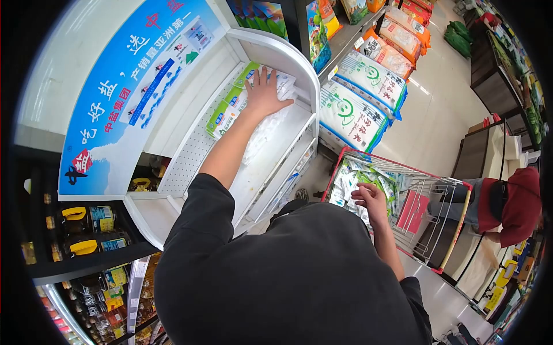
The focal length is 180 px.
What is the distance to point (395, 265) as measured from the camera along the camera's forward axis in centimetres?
37.3

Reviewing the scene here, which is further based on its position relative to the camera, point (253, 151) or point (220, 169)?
point (253, 151)

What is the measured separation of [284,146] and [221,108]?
25.7 cm

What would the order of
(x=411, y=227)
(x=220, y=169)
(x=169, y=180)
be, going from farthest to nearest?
(x=411, y=227) → (x=169, y=180) → (x=220, y=169)

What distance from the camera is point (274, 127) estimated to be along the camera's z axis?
1.960 ft

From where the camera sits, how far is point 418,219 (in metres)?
0.79

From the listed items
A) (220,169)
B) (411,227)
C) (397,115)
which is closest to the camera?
(220,169)

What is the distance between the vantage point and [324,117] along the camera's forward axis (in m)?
1.00

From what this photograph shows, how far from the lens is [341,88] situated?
38.98 inches

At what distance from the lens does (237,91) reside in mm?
540

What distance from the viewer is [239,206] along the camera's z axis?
0.63 m

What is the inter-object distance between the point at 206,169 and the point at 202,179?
2.6 cm

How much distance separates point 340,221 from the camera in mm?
391

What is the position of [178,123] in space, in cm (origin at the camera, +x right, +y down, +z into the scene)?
(-33.0, -16.6, 47.0)

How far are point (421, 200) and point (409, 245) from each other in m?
0.28

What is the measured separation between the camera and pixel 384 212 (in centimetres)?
43.6

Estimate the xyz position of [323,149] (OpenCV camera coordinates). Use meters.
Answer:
(0.343, -0.228, 1.479)

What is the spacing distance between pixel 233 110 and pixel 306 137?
485 millimetres

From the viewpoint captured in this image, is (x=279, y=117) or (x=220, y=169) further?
(x=279, y=117)

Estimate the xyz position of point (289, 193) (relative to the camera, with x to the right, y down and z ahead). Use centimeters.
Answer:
(5.9, 15.7, 154.2)

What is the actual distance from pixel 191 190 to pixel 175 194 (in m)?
0.33

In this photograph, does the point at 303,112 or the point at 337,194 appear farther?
the point at 337,194

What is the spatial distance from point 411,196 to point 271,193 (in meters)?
0.78
